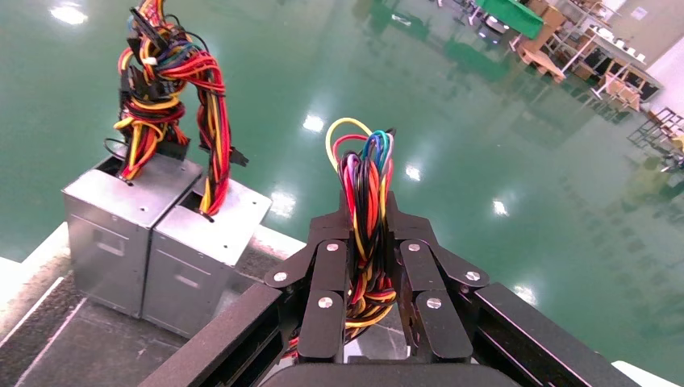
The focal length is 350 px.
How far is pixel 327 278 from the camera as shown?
0.098m

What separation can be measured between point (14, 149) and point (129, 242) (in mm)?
1440

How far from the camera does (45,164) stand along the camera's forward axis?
1270 mm

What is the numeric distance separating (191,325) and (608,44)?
21.002 feet

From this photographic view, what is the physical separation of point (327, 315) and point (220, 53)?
244.2 centimetres

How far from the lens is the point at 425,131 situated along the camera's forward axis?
260.3cm

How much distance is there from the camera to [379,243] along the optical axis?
0.138m

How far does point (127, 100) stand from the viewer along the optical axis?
242 mm

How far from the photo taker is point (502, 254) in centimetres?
207.7

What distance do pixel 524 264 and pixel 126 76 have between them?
2282mm

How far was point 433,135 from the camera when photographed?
2.616 metres

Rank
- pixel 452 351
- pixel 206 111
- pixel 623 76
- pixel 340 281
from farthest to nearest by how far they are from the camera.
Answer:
pixel 623 76
pixel 206 111
pixel 340 281
pixel 452 351

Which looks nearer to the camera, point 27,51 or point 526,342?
point 526,342

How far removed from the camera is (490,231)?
216.9 centimetres

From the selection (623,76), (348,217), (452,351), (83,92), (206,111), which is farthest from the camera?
(623,76)

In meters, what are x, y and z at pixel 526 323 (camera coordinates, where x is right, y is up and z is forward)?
(0.043, -0.030, 0.083)

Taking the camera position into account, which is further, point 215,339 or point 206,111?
point 206,111

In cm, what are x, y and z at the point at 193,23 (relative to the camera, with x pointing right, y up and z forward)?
(-98.4, 113.9, 228.6)

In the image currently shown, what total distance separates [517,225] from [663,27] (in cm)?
475.5

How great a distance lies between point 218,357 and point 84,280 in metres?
0.310

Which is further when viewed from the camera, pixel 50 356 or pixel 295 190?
pixel 295 190

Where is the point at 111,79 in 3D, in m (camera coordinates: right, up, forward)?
(-1.090, 0.554, 1.633)

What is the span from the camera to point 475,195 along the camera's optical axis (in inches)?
92.25
